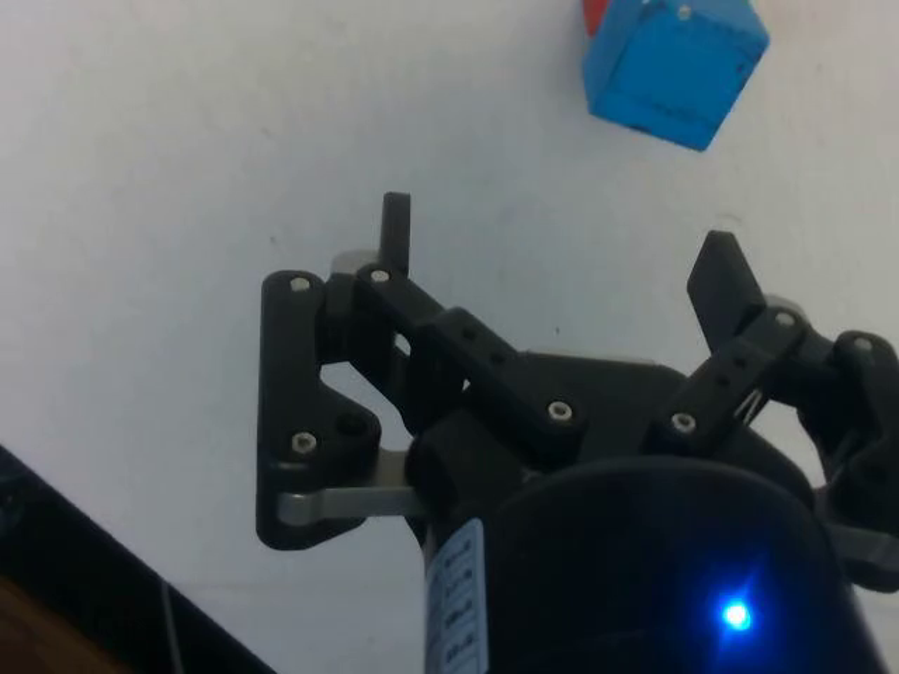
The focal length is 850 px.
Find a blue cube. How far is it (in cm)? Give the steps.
Pixel: (669, 66)
Edges: (597, 32), (744, 83)
Size in pixels = √((744 - 597)² + (83 - 32)²) = 156 px
True size ≈ 6.3 cm
Depth = focal length × true size / size in pixels = 850 × 6.3 / 156 = 34.3 cm
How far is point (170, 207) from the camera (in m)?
0.486
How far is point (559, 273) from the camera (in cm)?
50.4
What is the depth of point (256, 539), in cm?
70.4
